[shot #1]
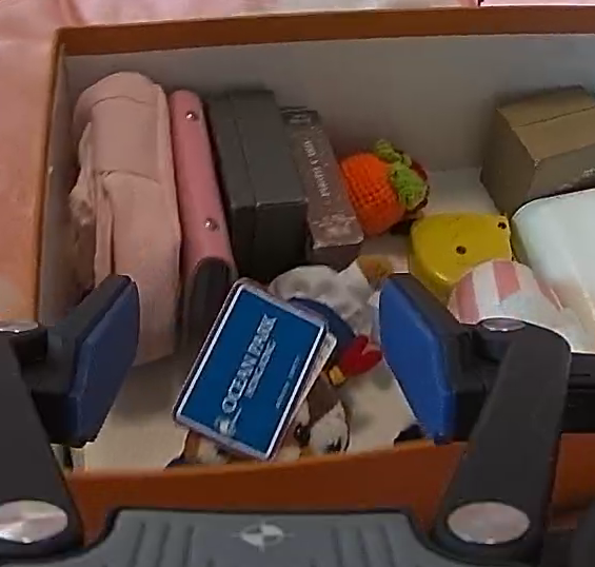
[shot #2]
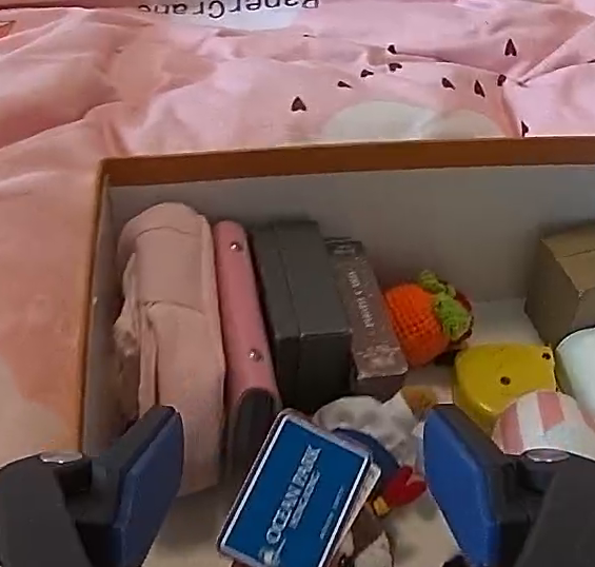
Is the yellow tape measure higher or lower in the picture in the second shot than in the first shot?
Lower.

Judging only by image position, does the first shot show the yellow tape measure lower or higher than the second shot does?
Higher.

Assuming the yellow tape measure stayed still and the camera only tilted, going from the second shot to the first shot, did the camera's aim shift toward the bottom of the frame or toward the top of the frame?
Toward the bottom of the frame.

